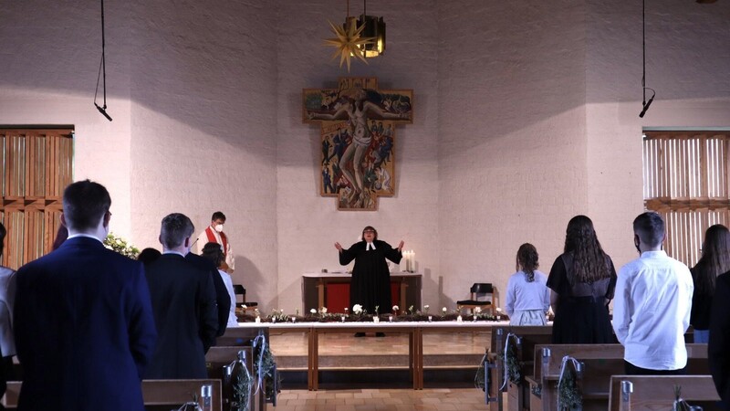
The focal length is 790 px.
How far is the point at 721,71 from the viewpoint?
10.6 metres

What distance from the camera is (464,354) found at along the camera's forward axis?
350 inches

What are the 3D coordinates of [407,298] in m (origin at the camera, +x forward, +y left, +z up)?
(12.74, -0.69, -1.50)

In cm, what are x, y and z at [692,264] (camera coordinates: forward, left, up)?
(1072, -445, -80)

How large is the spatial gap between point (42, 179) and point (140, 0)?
2.67 metres

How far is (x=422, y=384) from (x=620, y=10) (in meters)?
5.86

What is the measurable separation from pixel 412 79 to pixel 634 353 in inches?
411

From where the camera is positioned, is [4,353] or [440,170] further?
[440,170]

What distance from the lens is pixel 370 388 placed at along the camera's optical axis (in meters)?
8.24

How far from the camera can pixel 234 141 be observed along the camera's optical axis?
12.6 m

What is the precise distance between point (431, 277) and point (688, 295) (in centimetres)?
978

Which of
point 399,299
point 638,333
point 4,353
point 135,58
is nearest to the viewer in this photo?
point 4,353

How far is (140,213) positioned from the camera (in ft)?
33.6

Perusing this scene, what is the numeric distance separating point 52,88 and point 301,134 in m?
4.72

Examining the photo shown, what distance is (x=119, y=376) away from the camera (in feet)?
8.66

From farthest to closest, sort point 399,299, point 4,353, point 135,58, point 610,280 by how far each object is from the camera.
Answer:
1. point 399,299
2. point 135,58
3. point 610,280
4. point 4,353

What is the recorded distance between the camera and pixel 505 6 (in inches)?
492

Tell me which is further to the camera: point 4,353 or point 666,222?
point 666,222

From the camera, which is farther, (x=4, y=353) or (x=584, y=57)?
(x=584, y=57)

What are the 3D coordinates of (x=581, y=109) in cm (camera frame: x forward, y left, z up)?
(1075, -295, 131)

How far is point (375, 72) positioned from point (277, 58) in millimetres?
1716

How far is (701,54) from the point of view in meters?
10.6

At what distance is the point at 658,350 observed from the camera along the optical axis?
12.5 feet
